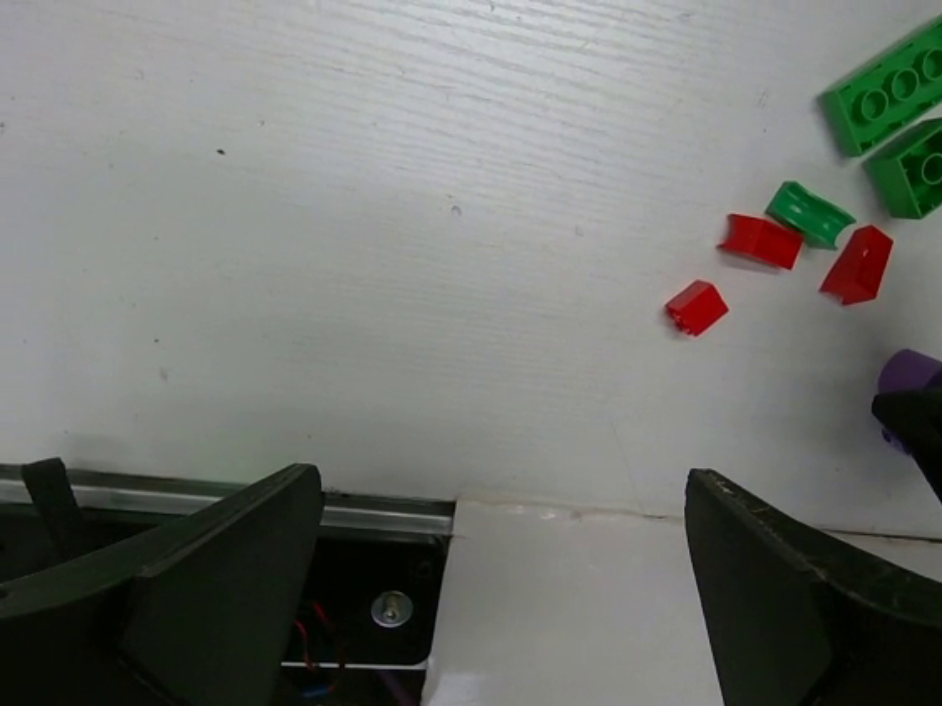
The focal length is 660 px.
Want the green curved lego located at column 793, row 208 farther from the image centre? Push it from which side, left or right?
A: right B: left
B: left

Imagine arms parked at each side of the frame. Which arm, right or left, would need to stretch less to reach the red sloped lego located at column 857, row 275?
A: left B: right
B: right

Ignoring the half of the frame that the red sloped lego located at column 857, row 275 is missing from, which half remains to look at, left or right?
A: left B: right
B: right

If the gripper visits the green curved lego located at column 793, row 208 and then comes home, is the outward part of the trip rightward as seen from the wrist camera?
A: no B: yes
B: yes

